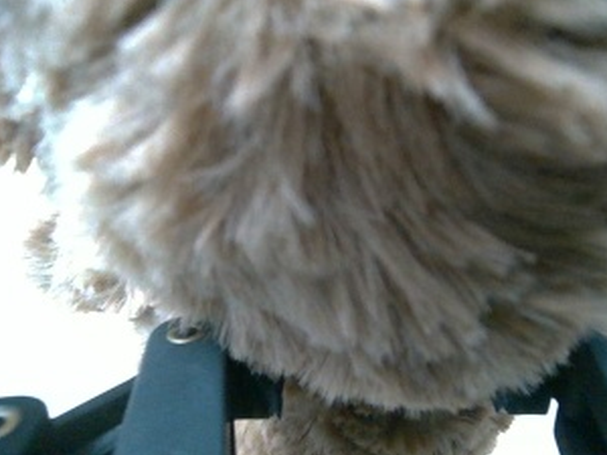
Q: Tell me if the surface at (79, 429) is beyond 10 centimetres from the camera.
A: no
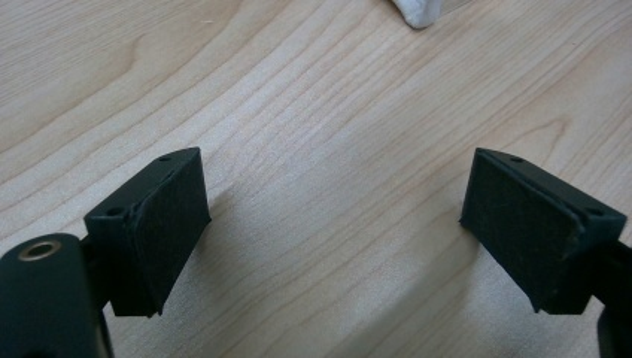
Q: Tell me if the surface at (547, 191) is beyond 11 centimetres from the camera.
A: no
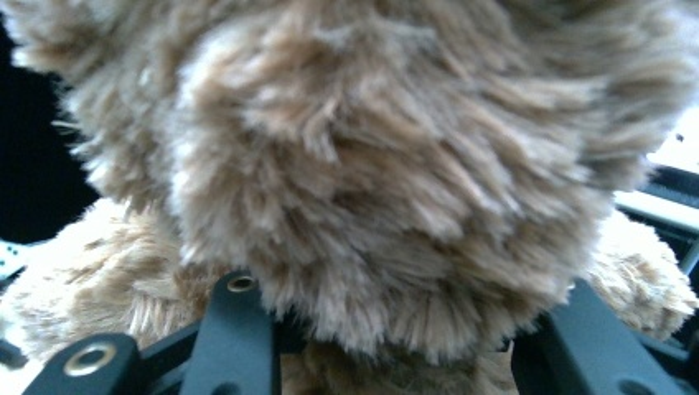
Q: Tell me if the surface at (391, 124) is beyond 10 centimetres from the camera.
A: no
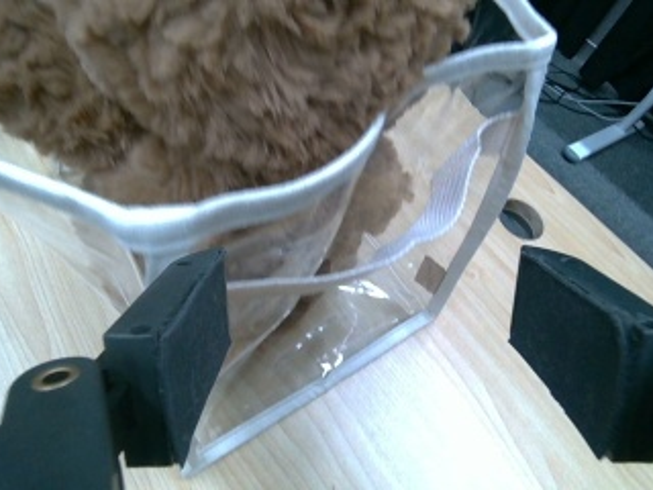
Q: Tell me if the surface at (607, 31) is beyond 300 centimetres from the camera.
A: no
